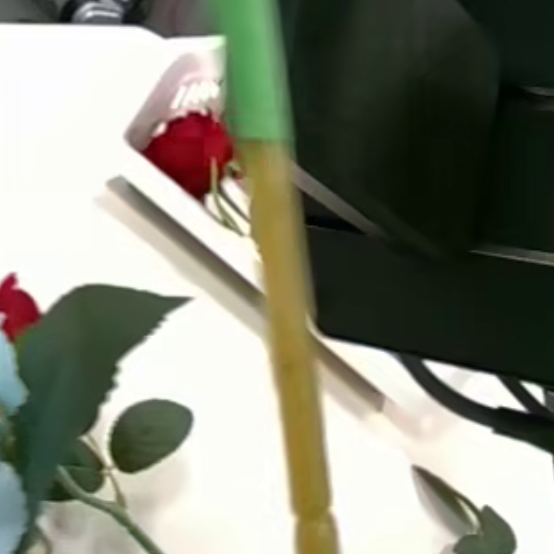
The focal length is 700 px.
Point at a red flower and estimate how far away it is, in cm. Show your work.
Location: (190, 151)
Opposite edges: (168, 126), (223, 174)
Span in the image = √((223 - 168)² + (174 - 126)²) = 73 px
True span ≈ 6.1 cm
Depth = focal length · true span / span in the image = 700 · 6.1 / 73 = 58.5 cm
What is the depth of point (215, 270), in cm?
59.2
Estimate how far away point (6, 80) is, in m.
0.583
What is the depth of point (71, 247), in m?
0.484
